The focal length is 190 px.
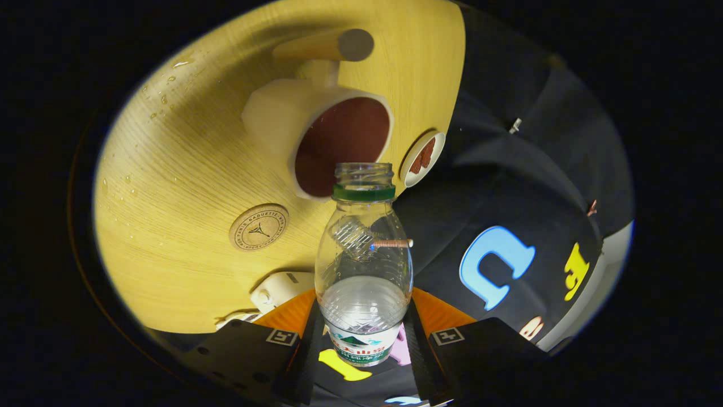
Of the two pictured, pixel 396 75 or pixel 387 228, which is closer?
pixel 387 228

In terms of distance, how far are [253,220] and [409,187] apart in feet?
1.959

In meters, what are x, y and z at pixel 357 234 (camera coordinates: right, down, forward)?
(-0.002, 0.017, 0.087)

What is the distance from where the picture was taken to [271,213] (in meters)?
0.251

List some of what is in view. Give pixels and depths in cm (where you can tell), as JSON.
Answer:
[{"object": "bottle", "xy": [364, 271], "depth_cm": 8.5}, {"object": "table", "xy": [185, 170]}, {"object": "wooden cylinder", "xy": [327, 46]}]

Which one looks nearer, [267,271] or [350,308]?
[350,308]

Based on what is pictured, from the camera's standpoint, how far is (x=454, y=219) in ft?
2.027

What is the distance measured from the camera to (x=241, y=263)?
245mm

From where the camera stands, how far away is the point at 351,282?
0.278ft

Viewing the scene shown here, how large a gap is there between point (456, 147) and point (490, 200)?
0.319 metres

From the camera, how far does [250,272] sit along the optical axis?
10.79 inches

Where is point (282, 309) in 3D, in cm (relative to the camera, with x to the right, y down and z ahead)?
(-5.0, 7.4, 8.9)

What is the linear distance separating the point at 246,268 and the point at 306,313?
0.820 feet

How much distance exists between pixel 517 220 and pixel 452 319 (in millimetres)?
746

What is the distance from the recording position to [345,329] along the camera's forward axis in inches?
3.35

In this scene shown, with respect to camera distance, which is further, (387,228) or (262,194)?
(262,194)

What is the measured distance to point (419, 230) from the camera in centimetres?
63.1

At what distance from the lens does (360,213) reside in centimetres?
8.8
